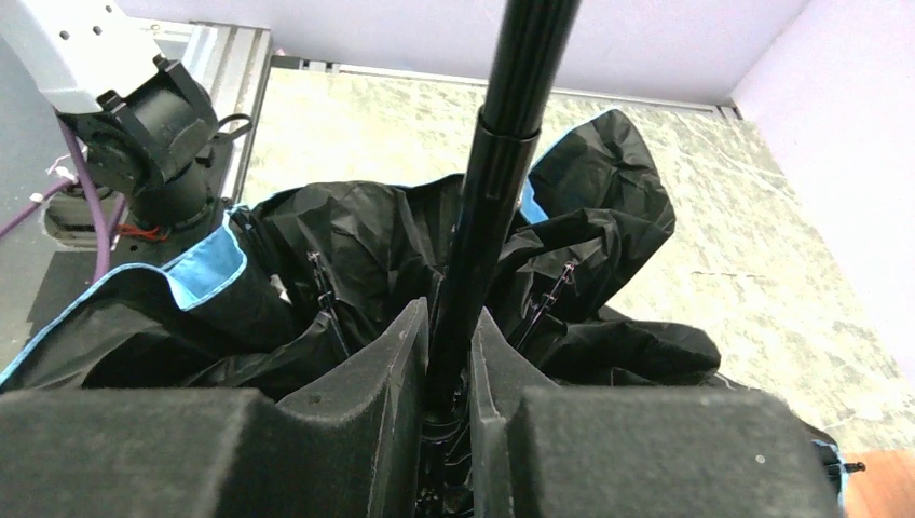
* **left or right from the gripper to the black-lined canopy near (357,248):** left
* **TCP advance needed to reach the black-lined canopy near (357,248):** 9.4 cm
